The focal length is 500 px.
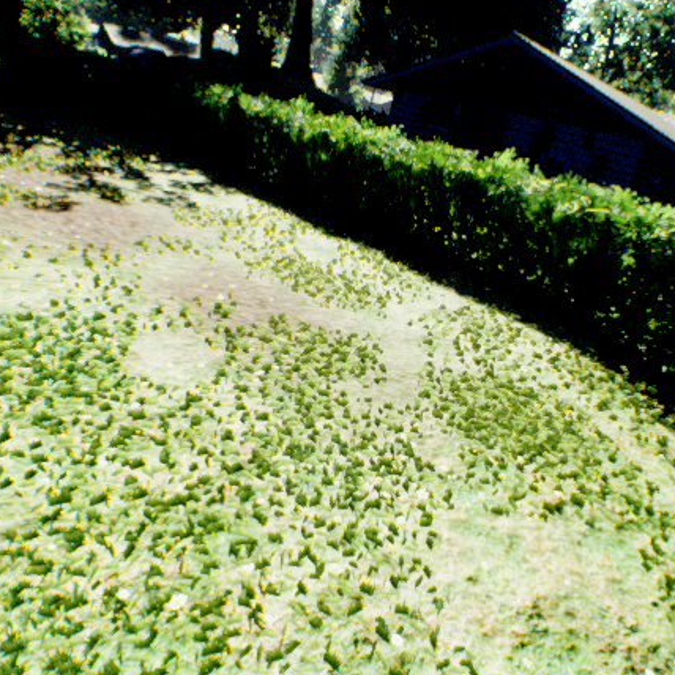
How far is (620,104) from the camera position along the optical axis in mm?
14201

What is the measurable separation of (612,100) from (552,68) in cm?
229

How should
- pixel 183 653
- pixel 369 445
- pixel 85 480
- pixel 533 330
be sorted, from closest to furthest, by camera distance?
pixel 183 653 < pixel 85 480 < pixel 369 445 < pixel 533 330

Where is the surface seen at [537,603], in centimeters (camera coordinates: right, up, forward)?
(146, -194, 345)

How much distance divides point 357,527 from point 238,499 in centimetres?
93

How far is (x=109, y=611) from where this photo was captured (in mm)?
3048

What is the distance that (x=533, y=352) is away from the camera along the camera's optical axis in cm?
755

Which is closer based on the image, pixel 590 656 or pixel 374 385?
pixel 590 656

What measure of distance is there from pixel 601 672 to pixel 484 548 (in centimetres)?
110

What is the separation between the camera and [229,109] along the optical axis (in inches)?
644

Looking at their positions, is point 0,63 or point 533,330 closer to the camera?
point 533,330

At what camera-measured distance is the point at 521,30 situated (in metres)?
49.7

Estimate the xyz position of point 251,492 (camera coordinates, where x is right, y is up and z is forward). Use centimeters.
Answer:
(-63, -120, 391)

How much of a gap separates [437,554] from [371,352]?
3175mm

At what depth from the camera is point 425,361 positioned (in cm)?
662

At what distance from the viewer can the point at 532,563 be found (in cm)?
376

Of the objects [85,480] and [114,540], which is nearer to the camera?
[114,540]

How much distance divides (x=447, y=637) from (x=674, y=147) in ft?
50.0

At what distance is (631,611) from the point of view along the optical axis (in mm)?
3601

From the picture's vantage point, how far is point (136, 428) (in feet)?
14.7

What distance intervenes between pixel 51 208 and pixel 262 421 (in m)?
7.59

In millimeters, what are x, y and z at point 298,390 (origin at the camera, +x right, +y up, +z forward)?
(-377, -572, 5407)

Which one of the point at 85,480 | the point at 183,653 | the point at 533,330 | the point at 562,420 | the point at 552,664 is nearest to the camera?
the point at 183,653
